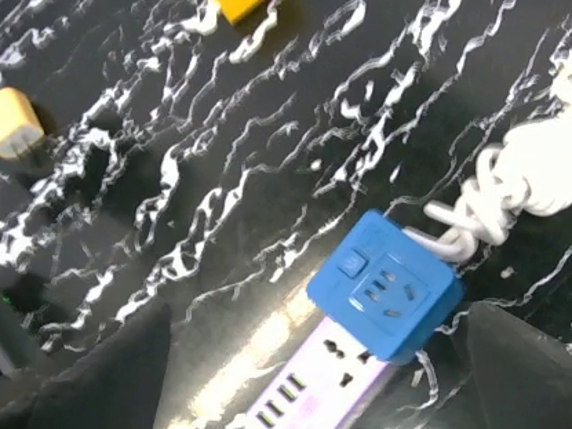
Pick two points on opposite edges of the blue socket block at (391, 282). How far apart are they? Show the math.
Physical span ≈ 5.6 cm
Edge pixels: (350, 332), (421, 247)
Span in the image = √((421 - 350)² + (332 - 247)²) = 111 px
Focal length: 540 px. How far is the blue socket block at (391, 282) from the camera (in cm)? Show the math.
Depth = focal length · physical span / span in the image = 540 · 5.6 / 111 = 27.2 cm
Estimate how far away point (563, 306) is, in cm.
33.8
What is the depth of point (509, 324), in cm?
12.2
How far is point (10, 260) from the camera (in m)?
0.457
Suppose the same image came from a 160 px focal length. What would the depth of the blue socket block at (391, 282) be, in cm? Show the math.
Depth = focal length · physical span / span in the image = 160 · 5.6 / 111 = 8.1 cm
